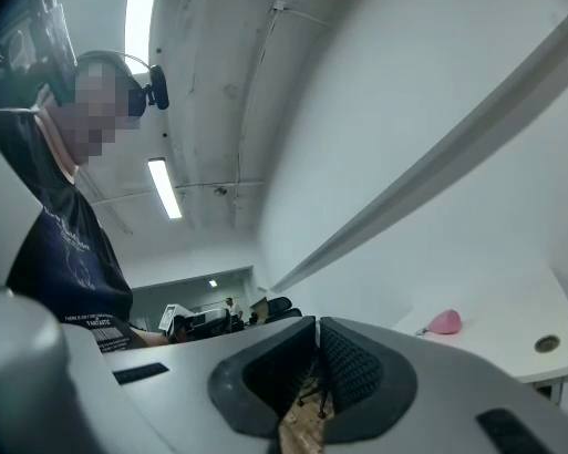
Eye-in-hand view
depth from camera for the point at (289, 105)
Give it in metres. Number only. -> 1.66
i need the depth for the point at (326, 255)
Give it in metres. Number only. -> 1.59
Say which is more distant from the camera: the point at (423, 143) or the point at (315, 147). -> point at (315, 147)
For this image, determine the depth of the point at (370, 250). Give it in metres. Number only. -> 1.06
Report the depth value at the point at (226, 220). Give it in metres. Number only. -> 3.80
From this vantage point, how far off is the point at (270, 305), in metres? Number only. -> 1.70
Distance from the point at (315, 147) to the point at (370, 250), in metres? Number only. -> 0.93
